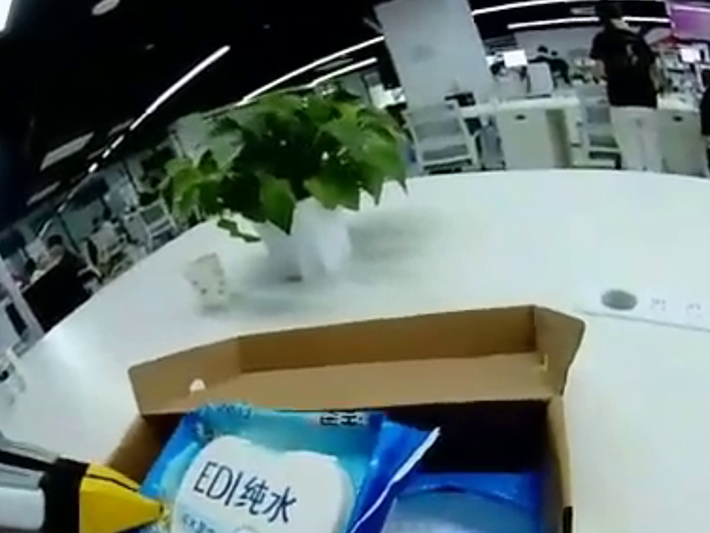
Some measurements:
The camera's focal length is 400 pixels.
The camera sees the spot at (446,205) at a depth of 80.3 cm.
The spot at (135,257) lies at roughly 482.6 cm from the camera.
From the lens, the spot at (131,301) is about 97.4 cm away.
Looking at the spot at (182,103) and the spot at (557,329), the camera sits closer to the spot at (557,329).
The depth at the spot at (495,411) is 17.9 cm.
Relative to the camera, the spot at (133,433) sits at a depth of 24.9 cm.
